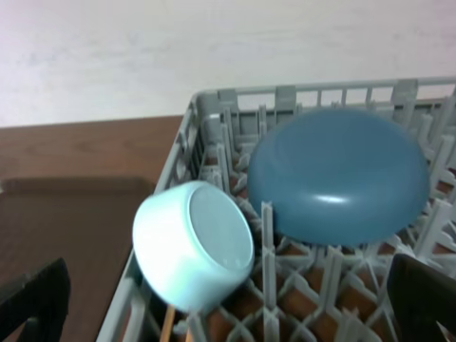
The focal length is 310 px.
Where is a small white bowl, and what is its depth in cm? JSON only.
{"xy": [193, 242], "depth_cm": 23.0}
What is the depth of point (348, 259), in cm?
32.2
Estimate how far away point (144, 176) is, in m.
0.498
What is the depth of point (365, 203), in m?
0.275
